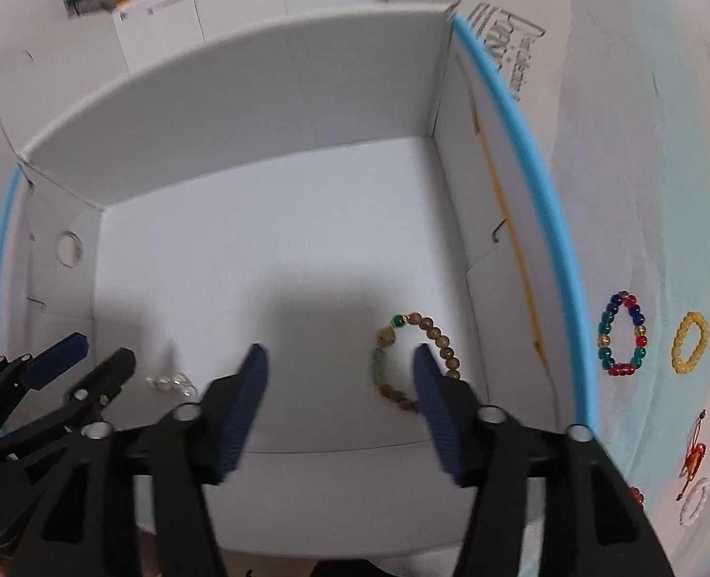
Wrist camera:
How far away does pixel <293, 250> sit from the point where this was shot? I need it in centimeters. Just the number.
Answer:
21.9
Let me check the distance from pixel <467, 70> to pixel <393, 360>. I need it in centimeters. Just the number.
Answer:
17.4
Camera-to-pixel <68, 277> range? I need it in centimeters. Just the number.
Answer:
19.6
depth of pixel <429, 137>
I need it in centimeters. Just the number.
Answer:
22.7
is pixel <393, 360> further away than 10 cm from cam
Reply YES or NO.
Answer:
YES
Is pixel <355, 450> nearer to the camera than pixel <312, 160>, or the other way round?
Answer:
pixel <355, 450>
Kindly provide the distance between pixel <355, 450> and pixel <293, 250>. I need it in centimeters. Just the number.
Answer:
14.5
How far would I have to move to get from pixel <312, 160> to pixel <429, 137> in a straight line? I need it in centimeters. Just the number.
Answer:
9.4
